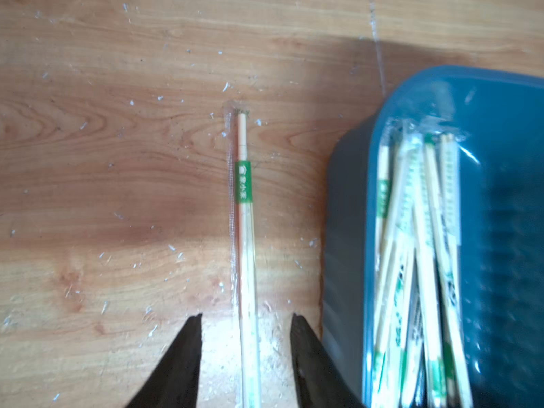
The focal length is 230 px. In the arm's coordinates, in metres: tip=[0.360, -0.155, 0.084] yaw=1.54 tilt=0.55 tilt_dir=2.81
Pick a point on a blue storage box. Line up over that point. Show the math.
Blue storage box: pixel (346, 218)
Spot straight below the gripper: (225, 279)
Error right in the image ≈ 0.066 m
Error up in the image ≈ 0.040 m
Image right, in the arm's axes = (cos(yaw), sin(yaw)) = (cos(1.54), sin(1.54)) = (0.031, 1.000)
Image up, in the arm's axes = (-sin(yaw), cos(yaw)) = (-1.000, 0.031)
Move = error right * image right + error up * image up = 0.066 * (0.031, 1.000) + 0.040 * (-1.000, 0.031) = (-0.038, 0.067) m
New position = tip + move = (0.360, -0.155) + (-0.038, 0.067) = (0.322, -0.088) m
Distance to move = sqrt((-0.038)^2 + 0.067^2) = 0.077 m
Lined up before the move (within 0.02 m)? 0.077 >= 0.02, so no
